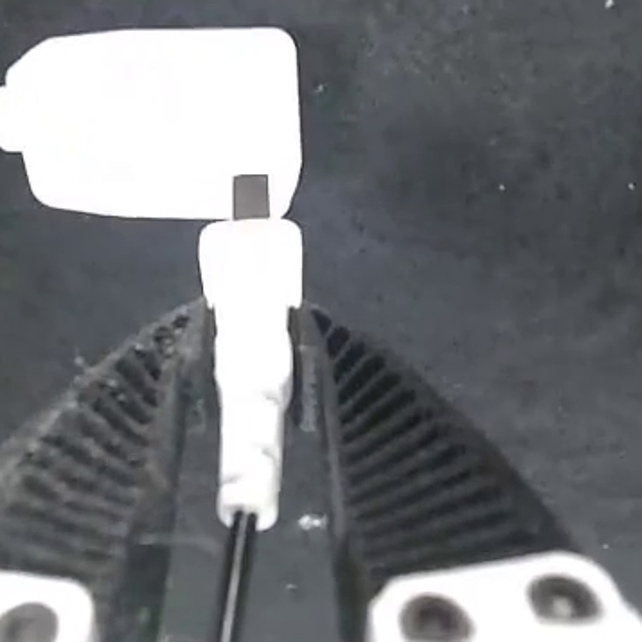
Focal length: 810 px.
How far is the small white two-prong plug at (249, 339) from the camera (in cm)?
11.7
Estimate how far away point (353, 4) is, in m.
0.145
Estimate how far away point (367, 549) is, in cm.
8.3
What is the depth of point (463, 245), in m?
0.170
